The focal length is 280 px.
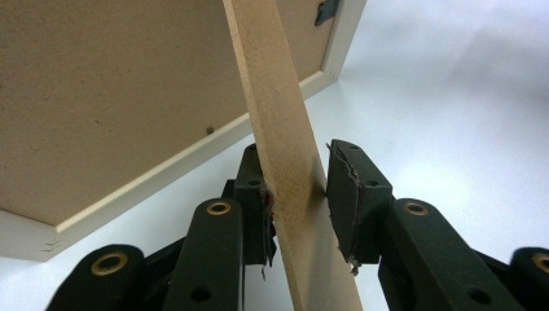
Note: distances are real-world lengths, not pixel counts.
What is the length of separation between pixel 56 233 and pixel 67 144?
7.0cm

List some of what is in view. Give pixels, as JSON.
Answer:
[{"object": "stand leg", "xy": [279, 117]}]

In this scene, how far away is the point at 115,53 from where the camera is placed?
11.5 centimetres

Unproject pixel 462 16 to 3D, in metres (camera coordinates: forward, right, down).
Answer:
(0.289, 0.195, -0.145)

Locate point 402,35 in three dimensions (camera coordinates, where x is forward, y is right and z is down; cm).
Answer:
(27.5, 12.5, -11.8)

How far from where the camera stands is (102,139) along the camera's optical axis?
141 millimetres

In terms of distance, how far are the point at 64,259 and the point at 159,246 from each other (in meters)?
0.059

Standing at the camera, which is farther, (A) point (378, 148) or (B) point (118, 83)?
(A) point (378, 148)

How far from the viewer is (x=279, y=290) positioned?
16.3 centimetres

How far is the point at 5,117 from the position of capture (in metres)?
0.107

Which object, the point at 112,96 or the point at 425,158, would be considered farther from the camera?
the point at 425,158

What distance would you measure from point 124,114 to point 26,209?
7.2cm

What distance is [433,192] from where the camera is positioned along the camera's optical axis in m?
0.192

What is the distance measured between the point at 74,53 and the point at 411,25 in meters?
0.294

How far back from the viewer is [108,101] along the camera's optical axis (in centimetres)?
12.8

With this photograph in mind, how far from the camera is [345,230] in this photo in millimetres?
81

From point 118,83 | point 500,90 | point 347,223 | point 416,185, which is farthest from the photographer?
point 500,90

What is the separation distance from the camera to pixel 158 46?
124 mm
